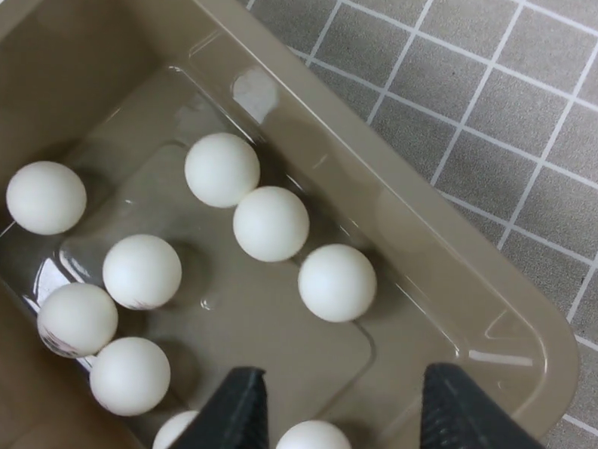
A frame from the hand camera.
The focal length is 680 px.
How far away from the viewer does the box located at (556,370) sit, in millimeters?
roughly 253 mm
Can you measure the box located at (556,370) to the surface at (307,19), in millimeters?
roughly 251 mm
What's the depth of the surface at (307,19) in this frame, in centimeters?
roughly 40.7 cm
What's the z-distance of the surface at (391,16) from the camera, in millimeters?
roughly 401 mm
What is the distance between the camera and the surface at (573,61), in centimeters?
roughly 38.3 cm
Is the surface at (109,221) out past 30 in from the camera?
no
